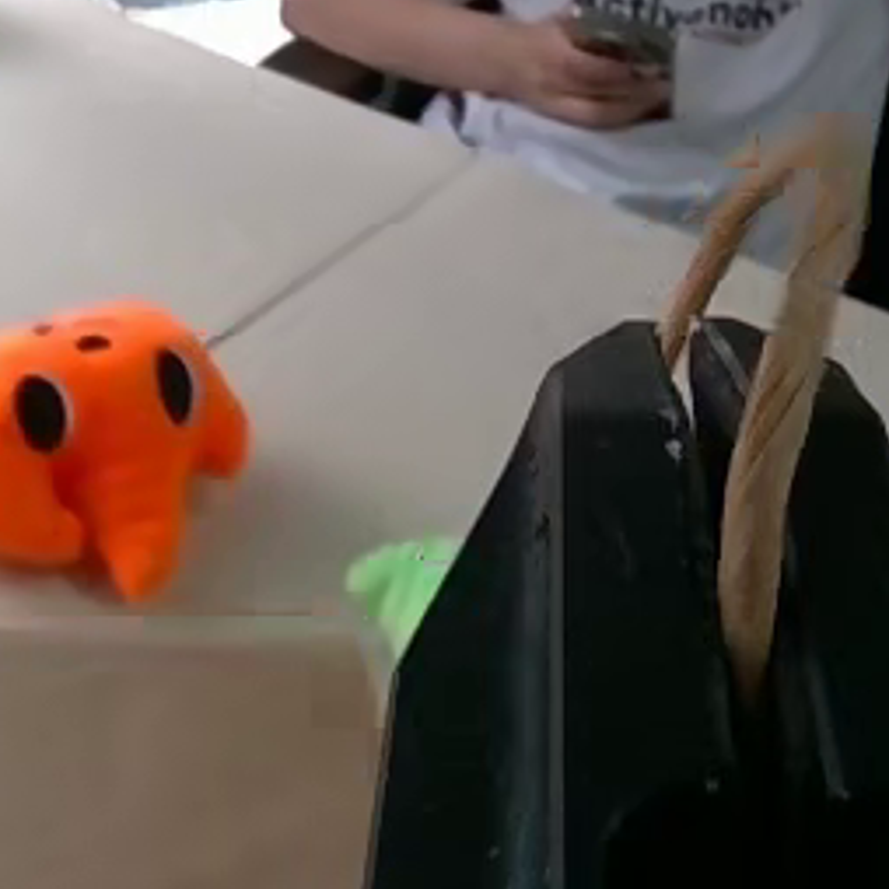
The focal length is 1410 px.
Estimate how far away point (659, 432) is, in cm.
7.4
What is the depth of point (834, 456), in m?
0.07
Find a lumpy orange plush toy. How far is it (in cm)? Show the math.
Pixel: (50, 446)
Endpoints: (26, 566), (112, 307)
Apparent size = √((112 - 26)² + (566 - 307)²) = 273 px
Physical size ≈ 7.0 cm
Distance from the camera = focal length · physical size / apparent size = 1410 · 7.0 / 273 = 36.2 cm
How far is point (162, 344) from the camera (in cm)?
36.7
